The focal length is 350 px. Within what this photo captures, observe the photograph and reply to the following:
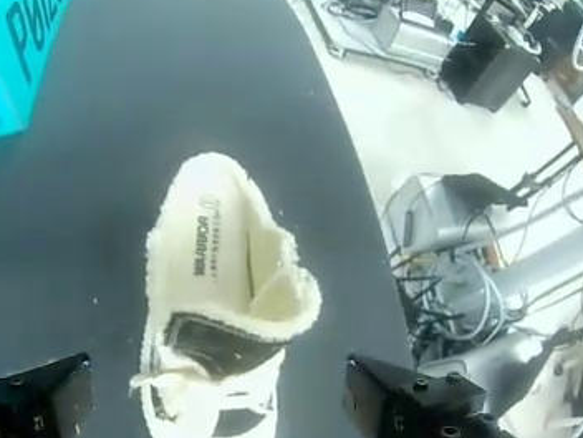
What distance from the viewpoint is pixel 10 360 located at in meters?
0.176

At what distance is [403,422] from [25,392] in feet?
0.297

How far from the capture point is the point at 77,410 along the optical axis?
0.074m

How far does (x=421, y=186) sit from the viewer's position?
1063 millimetres

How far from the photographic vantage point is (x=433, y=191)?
1.065m

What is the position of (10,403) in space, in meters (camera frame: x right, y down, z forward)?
(-0.056, 0.039, 0.048)

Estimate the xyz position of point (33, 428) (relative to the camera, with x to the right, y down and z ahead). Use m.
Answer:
(-0.054, 0.048, 0.052)

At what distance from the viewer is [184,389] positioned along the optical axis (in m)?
0.159

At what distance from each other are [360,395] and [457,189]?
1149 millimetres

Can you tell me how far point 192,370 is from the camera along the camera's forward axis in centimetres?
15.9

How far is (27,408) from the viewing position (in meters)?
0.052

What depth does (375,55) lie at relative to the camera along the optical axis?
2.070 m

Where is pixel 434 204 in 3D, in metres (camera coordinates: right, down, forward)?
(0.454, -0.045, 1.039)

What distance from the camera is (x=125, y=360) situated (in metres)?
0.208
